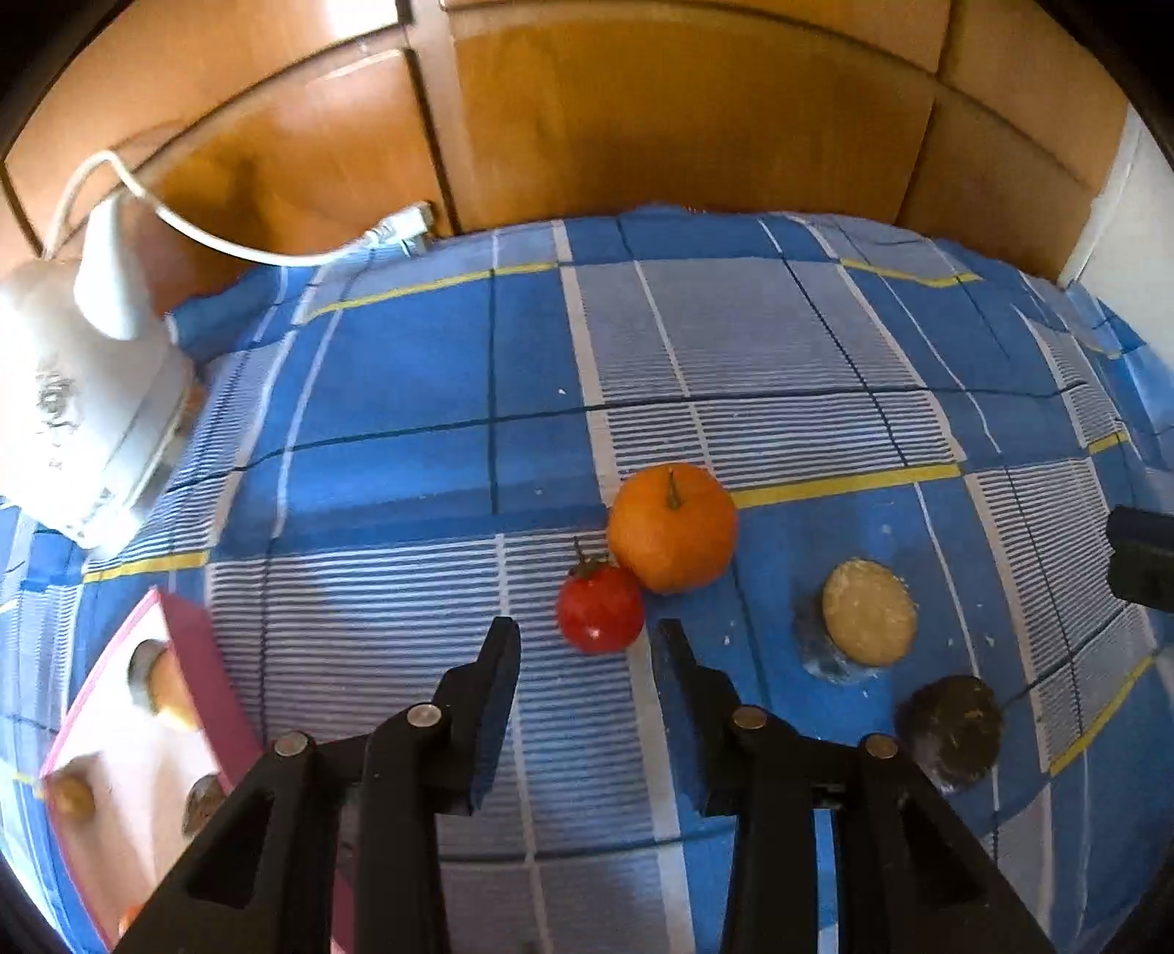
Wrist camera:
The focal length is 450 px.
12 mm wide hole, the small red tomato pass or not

No.

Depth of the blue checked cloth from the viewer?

Approximately 178 mm.

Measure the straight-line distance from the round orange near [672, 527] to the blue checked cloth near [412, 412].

Around 121 mm, point to point.

